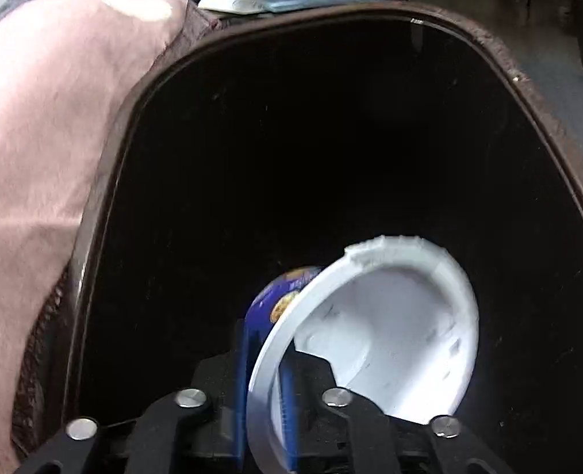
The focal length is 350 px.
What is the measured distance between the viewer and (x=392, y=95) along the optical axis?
0.726ft

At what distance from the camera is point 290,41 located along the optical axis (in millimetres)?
199

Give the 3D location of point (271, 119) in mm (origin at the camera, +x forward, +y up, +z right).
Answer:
(244, 84, -13)

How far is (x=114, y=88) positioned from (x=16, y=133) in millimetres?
75

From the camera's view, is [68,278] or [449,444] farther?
[68,278]

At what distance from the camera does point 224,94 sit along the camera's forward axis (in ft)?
0.716

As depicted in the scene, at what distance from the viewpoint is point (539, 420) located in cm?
12.1

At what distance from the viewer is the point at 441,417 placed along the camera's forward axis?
0.222ft

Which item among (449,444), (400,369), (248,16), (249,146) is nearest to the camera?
(449,444)

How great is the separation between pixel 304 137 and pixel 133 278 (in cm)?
16.5

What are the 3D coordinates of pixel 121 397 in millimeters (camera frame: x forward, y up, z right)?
(122, -66, -68)

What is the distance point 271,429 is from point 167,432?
0.039 m

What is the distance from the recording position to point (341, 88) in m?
0.225

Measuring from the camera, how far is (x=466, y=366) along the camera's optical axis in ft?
0.382

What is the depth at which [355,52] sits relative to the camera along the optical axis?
0.666 ft

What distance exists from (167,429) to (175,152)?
6.98 inches

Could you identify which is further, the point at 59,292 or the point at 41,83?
the point at 41,83

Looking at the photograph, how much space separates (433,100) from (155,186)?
0.588 feet

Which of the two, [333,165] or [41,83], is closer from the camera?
[41,83]

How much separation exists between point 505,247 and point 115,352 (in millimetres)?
195

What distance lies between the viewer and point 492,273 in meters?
0.185

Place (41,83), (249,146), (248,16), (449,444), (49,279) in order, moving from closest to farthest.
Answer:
(449,444)
(49,279)
(41,83)
(249,146)
(248,16)

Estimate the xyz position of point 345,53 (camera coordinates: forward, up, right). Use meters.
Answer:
(0.205, 0.117, 0.036)
